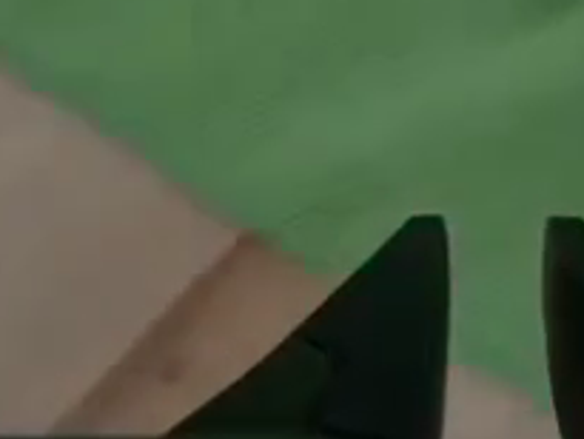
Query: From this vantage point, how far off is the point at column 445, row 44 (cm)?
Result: The depth is 18.8 cm.
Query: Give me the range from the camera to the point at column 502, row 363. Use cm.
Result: I'd estimate 19.4 cm.
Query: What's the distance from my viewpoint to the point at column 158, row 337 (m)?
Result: Close to 0.191 m.
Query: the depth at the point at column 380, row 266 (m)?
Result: I'd estimate 0.092 m.
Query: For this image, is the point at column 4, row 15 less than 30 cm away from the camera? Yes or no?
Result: yes
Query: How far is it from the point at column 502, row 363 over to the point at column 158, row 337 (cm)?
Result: Roughly 7.1 cm in a straight line.
